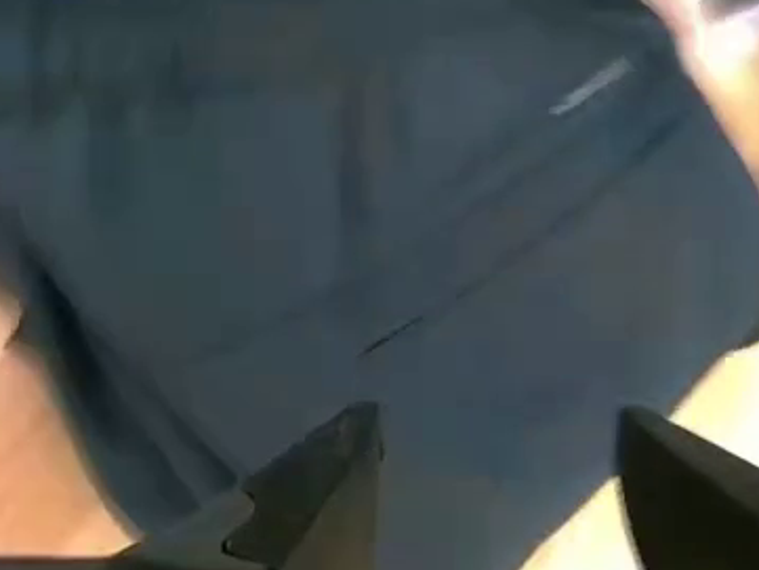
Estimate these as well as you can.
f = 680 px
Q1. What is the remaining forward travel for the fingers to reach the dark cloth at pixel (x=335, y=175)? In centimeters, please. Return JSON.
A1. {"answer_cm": 7.6}

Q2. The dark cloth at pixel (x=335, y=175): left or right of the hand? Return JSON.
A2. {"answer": "left"}

